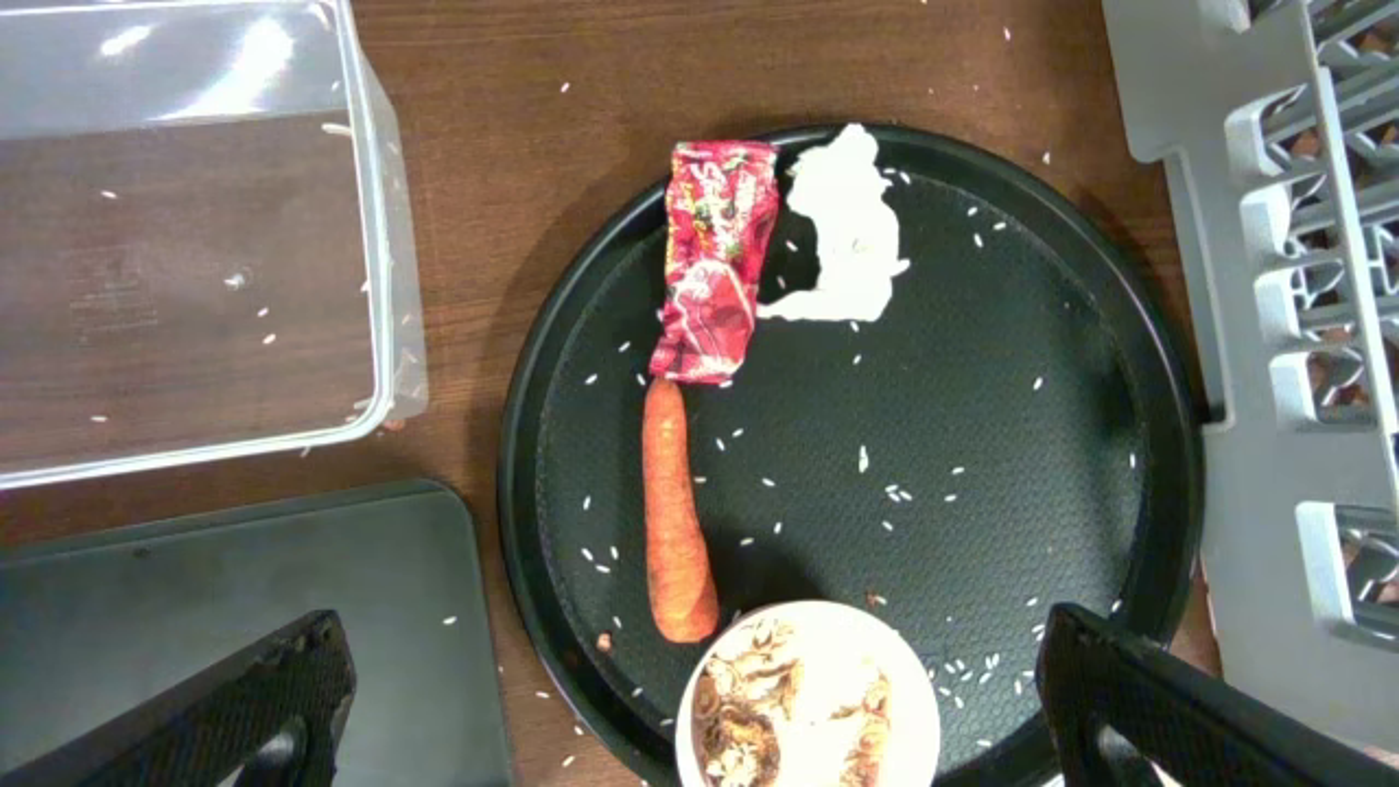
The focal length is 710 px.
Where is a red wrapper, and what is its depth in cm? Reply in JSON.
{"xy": [722, 195], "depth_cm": 35.0}
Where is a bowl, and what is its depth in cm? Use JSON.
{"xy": [853, 632], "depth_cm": 34.7}
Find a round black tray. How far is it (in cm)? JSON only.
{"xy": [1013, 381], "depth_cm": 38.4}
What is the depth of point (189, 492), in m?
0.346
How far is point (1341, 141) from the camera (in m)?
0.298
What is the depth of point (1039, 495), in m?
0.382
